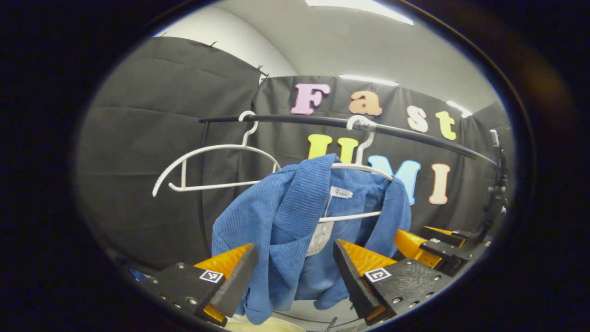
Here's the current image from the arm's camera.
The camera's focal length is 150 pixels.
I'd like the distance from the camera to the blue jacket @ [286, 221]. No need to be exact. 21 cm
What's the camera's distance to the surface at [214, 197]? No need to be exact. 100 cm
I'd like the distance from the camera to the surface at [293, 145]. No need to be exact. 111 cm
